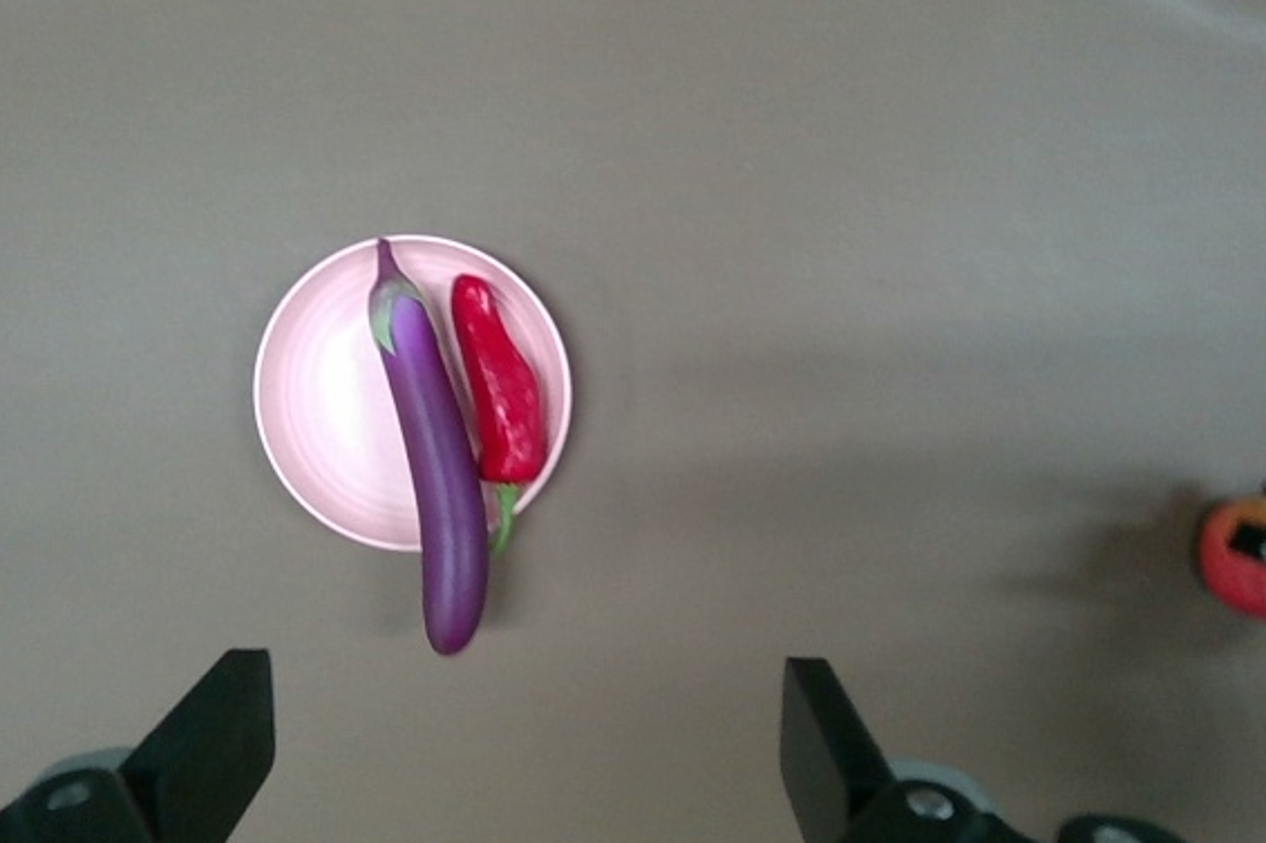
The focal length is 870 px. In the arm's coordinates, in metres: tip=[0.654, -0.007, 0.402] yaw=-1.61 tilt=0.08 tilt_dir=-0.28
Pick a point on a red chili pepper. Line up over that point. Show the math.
Red chili pepper: at (499, 372)
Going straight down, the gripper lands at: (558, 468)
Error right in the picture ~ -0.034 m
Error up in the picture ~ 0.065 m
Picture right, in the arm's axes = (cos(yaw), sin(yaw)) = (cos(-1.61), sin(-1.61)) = (-0.039, -0.999)
Picture up, in the arm's axes = (-sin(yaw), cos(yaw)) = (0.999, -0.039)
Move = error right * picture right + error up * picture up = -0.034 * (-0.039, -0.999) + 0.065 * (0.999, -0.039) = (0.066, 0.031) m
New position = tip + move = (0.654, -0.007) + (0.066, 0.031) = (0.720, 0.024) m
Length of the move = sqrt(0.066**2 + 0.031**2) = 0.073 m
Lined up to begin with (within 0.02 m)? 0.073 >= 0.02, so no
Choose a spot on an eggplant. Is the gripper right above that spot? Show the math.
Eggplant: at (430, 417)
Going straight down, the gripper lands at: (558, 468)
Error right in the picture ~ -0.075 m
Error up in the picture ~ 0.038 m
Picture right, in the arm's axes = (cos(yaw), sin(yaw)) = (cos(-1.61), sin(-1.61)) = (-0.039, -0.999)
Picture up, in the arm's axes = (-sin(yaw), cos(yaw)) = (0.999, -0.039)
Move = error right * picture right + error up * picture up = -0.075 * (-0.039, -0.999) + 0.038 * (0.999, -0.039) = (0.041, 0.073) m
New position = tip + move = (0.654, -0.007) + (0.041, 0.073) = (0.695, 0.066) m
Length of the move = sqrt(0.041**2 + 0.073**2) = 0.084 m
Lined up (within 0.02 m)? 0.084 >= 0.02, so no
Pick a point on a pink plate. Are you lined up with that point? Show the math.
Pink plate: at (325, 414)
Going straight down, the gripper lands at: (558, 468)
Error right in the picture ~ -0.151 m
Error up in the picture ~ 0.039 m
Picture right, in the arm's axes = (cos(yaw), sin(yaw)) = (cos(-1.61), sin(-1.61)) = (-0.039, -0.999)
Picture up, in the arm's axes = (-sin(yaw), cos(yaw)) = (0.999, -0.039)
Move = error right * picture right + error up * picture up = -0.151 * (-0.039, -0.999) + 0.039 * (0.999, -0.039) = (0.045, 0.149) m
New position = tip + move = (0.654, -0.007) + (0.045, 0.149) = (0.699, 0.142) m
Length of the move = sqrt(0.045**2 + 0.149**2) = 0.156 m
Lined up (within 0.02 m)? 0.156 >= 0.02, so no
